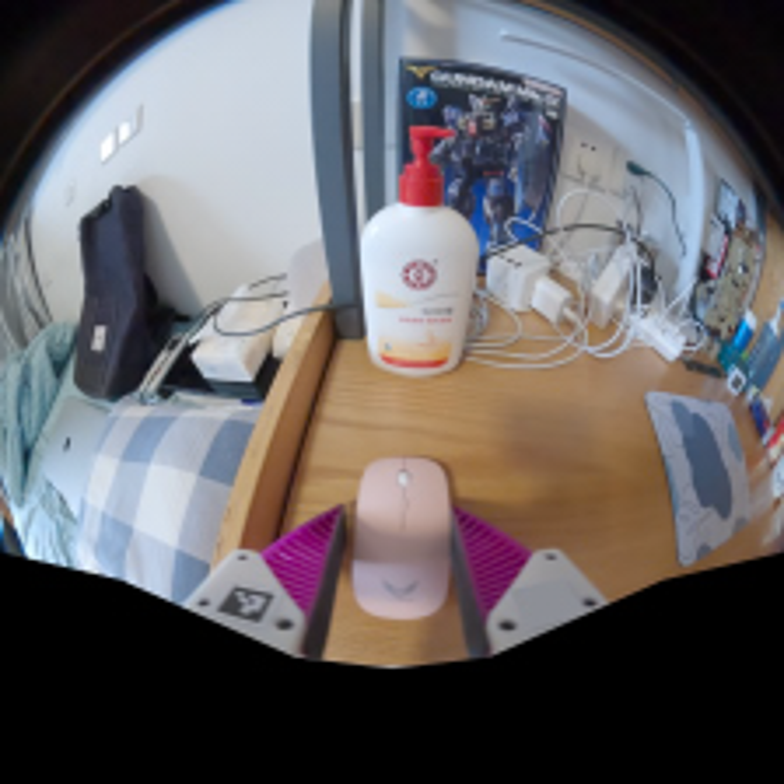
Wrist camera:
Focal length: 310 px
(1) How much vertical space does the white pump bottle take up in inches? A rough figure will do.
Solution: 8 in
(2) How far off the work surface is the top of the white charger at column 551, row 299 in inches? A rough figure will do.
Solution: 2 in
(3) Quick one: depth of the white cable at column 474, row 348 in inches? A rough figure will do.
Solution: 12 in
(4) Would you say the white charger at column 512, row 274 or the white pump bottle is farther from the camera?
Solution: the white charger
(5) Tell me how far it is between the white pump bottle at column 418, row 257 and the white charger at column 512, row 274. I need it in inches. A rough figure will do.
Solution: 7 in
